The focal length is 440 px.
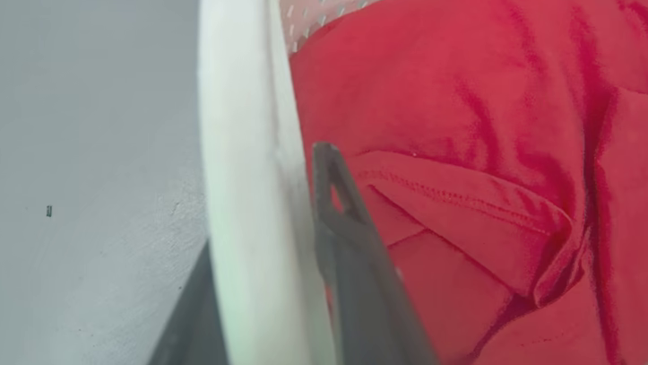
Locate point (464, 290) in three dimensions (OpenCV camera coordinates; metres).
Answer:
(0.072, 0.055, 0.237)

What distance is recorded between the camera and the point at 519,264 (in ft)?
0.757

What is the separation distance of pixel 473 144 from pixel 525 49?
0.200ft

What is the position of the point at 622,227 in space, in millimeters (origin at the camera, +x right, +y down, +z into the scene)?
(147, 22, 223)

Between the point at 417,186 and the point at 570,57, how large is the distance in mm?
112

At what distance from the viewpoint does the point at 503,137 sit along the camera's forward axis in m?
0.231

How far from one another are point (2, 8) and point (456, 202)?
0.418 metres

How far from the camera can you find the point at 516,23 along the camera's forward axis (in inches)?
9.37

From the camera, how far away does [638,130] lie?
0.703 feet

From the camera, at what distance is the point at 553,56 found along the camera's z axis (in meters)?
0.232

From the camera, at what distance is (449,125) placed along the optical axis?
0.236 m

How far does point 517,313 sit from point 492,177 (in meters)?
0.072

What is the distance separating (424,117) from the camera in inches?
9.23

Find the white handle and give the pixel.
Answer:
[236, 90]

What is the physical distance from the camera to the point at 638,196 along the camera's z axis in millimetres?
223
